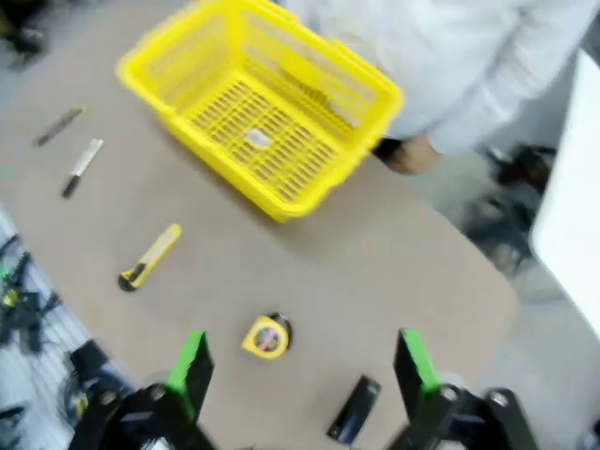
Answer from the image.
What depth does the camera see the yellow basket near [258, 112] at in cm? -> 61 cm
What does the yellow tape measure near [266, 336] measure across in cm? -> 6 cm
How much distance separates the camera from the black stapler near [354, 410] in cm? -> 47 cm
